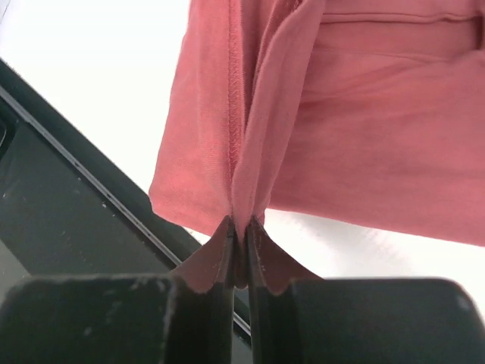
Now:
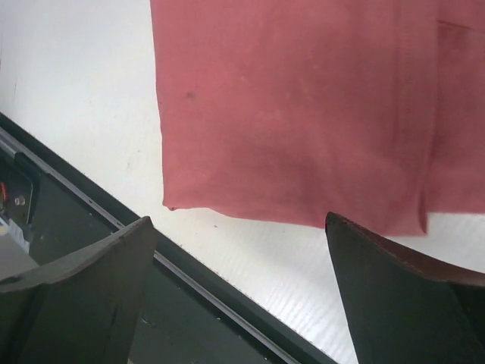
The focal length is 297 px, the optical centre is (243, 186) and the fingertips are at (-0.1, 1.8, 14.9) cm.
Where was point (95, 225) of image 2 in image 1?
[81, 192]
